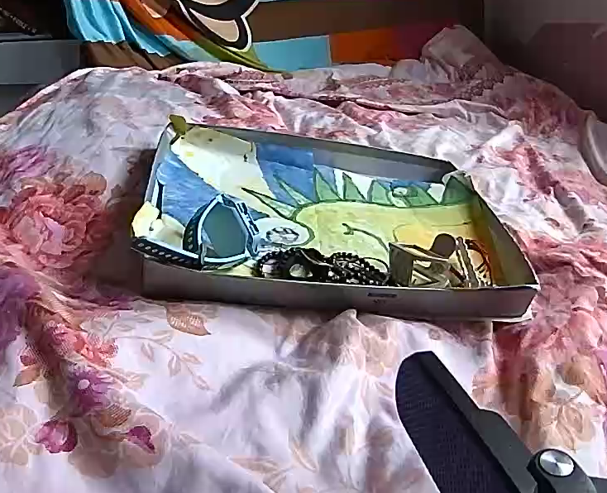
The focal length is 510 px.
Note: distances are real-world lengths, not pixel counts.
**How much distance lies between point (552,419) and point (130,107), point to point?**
About 61.0 cm.

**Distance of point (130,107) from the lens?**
About 64.2 cm.

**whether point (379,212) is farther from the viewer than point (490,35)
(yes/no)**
No.

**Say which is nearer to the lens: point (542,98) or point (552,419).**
Point (552,419).

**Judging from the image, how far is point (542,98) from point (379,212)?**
About 112.5 cm.

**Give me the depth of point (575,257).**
About 48.9 cm.

